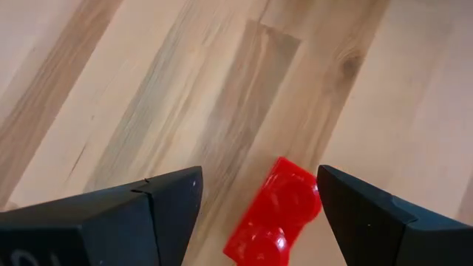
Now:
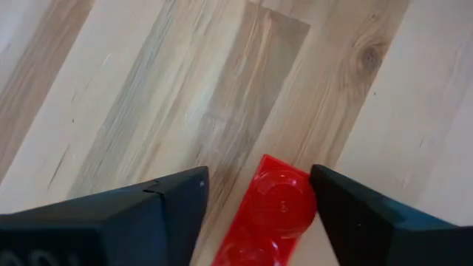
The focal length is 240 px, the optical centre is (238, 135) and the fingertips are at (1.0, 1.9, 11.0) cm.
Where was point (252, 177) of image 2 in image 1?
[252, 166]
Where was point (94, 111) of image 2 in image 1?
[113, 108]
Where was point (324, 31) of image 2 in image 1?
[312, 45]
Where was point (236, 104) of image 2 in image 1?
[239, 104]
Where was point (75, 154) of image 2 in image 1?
[95, 146]
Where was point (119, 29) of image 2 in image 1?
[136, 39]
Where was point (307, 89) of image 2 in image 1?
[298, 93]
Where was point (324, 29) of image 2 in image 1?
[311, 44]
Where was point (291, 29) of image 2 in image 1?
[285, 43]
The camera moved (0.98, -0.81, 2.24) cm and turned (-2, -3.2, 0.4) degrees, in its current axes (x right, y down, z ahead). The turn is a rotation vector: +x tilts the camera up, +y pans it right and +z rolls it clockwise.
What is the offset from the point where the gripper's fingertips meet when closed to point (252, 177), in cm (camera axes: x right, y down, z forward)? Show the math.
Same point in image 1: (252, 166)
Lens distortion: small
With the camera's turn undone = (252, 166) rotated by (2, 3.2, -0.4) degrees = (266, 157)
Parallax in y = 157 - 177 = -20 px
Pixels from centre = 157 - 135 = 22 px
Depth = (focal length * move down - pixels from centre * move ahead) / parallax = (240 * (-0.81) - 22 * 2.24) / (-20) = (-194.4 - 49.28) / (-20) = -243.68 / (-20) = 12.2 cm
Right of the camera = (x - centre x) * depth / focal length = (252 - 238) * 12.2 / 240 = 0.7 cm
Down from the camera = (y - centre y) * depth / focal length = (177 - 135) * 12.2 / 240 = 2.1 cm
Offset = (right, down, depth) - fingertips = (0.7, 2.1, 12.2) - (1.0, 1.9, 11.0) = (-0.3, 0.2, 1.2) cm
Is that point where the fingertips would close? maybe
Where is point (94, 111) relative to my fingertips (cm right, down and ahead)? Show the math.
Same point in image 1: (113, 108)
Lens distortion: small
With the camera's turn undone = (113, 108) rotated by (2, 3.2, -0.4) degrees = (129, 101)
Parallax in x = 129 - 94 = 35 px
Pixels from centre = 129 - 238 = -109 px
Depth = (focal length * move right - pixels from centre * move ahead) / parallax = (240 * 0.98 - (-109) * 2.24) / 35 = (235.2 - (-244.16)) / 35 = 479.36 / 35 = 13.7 cm
Right of the camera = (x - centre x) * depth / focal length = (94 - 238) * 13.7 / 240 = -8.2 cm
Down from the camera = (y - centre y) * depth / focal length = (111 - 135) * 13.7 / 240 = -1.4 cm
Offset = (right, down, depth) - fingertips = (-8.2, -1.4, 13.7) - (1.0, 1.9, 11.0) = (-9.2, -3.3, 2.7) cm
Is that point where the fingertips would close? no
